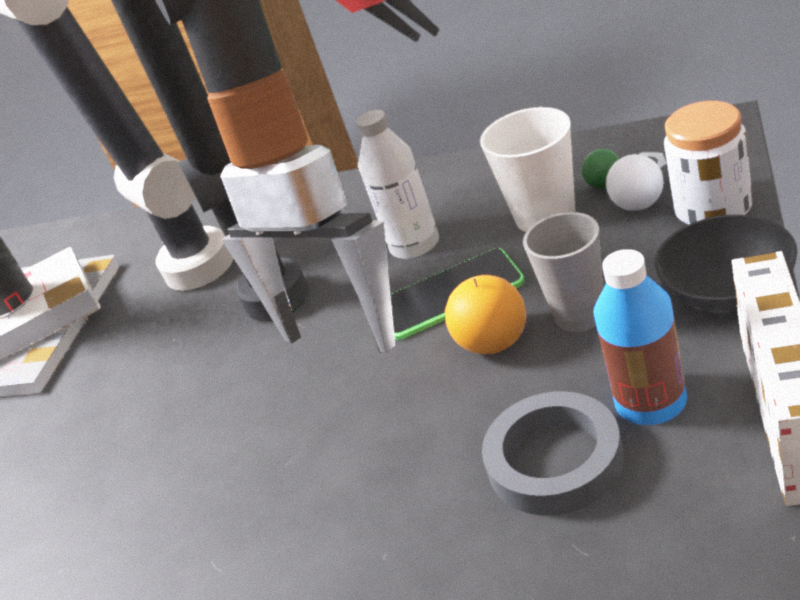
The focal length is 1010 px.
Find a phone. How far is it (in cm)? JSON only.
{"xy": [436, 289], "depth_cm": 101.8}
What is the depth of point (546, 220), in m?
0.906
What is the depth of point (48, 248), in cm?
135.8
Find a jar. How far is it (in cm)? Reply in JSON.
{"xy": [708, 161], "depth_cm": 92.6}
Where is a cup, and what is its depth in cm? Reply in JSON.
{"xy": [568, 273], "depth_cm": 86.9}
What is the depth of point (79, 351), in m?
1.138
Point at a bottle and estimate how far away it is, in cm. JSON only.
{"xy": [395, 188], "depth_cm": 103.6}
